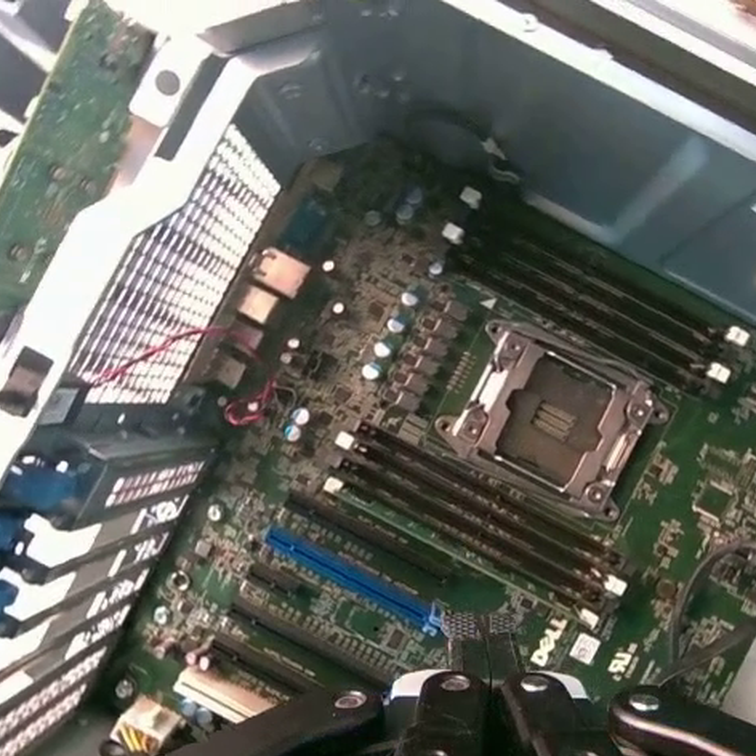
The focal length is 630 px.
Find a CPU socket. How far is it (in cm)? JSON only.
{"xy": [554, 415], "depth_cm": 32.1}
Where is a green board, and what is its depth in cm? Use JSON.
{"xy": [71, 144], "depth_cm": 28.8}
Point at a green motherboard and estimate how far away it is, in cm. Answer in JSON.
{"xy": [348, 476], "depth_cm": 31.9}
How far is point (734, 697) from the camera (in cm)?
33.5
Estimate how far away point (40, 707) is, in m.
0.264
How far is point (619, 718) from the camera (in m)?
0.087
